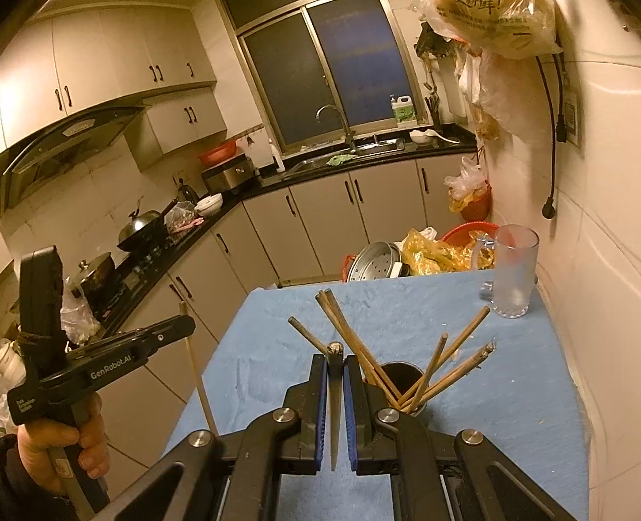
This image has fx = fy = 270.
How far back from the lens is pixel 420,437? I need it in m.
The depth is 0.061 metres.
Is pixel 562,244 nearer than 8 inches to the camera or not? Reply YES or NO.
NO
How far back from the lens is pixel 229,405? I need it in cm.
About 43.3 centimetres from the camera.
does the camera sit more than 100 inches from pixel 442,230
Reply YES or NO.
NO
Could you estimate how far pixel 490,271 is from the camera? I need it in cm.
Depth: 50.7 centimetres.
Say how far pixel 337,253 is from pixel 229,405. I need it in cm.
I get 138.6 centimetres.
